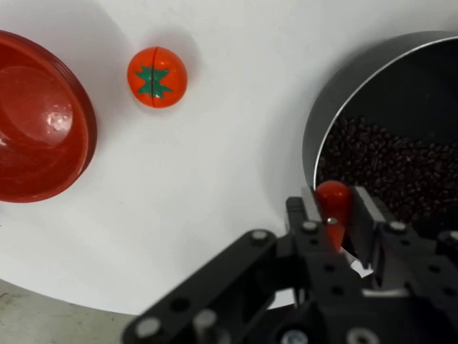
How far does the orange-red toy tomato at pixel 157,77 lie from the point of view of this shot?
Estimated at 13 in.
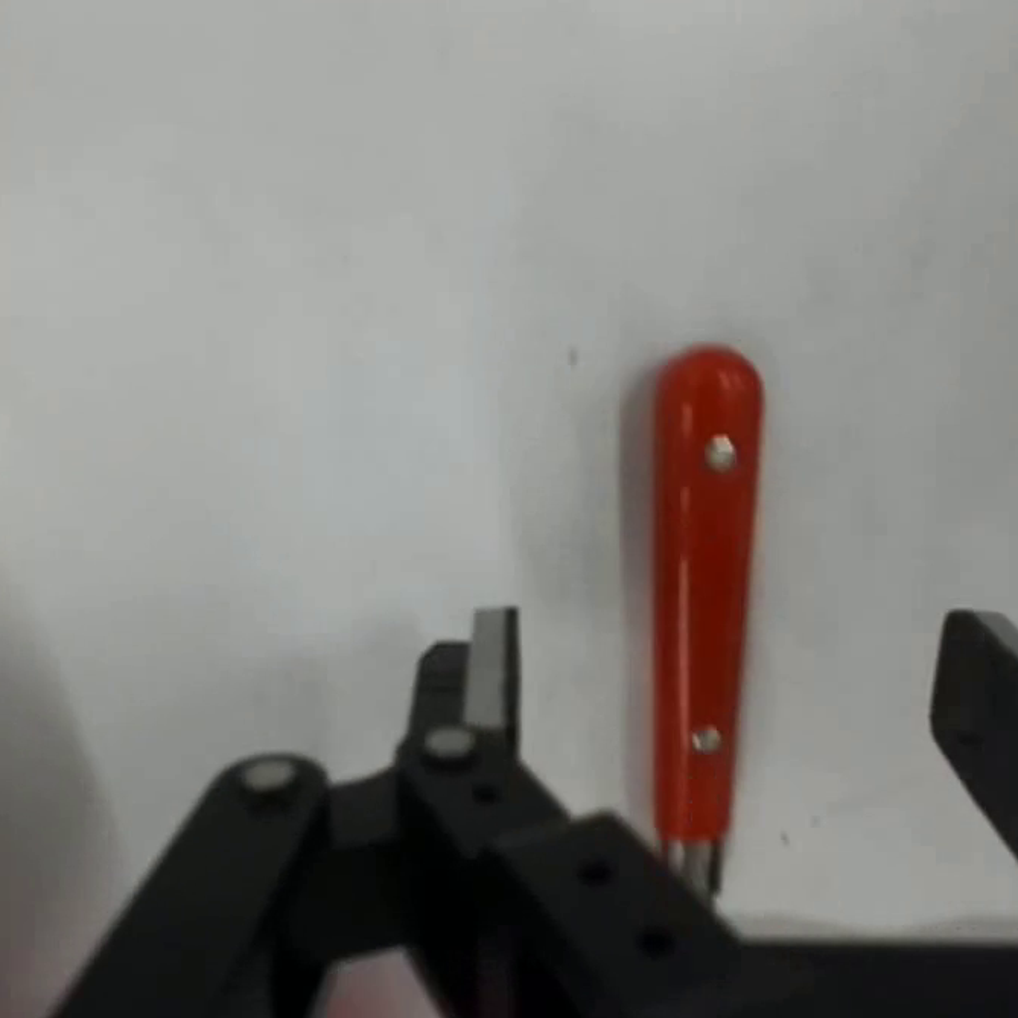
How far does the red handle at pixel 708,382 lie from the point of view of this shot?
Estimated at 7 in.
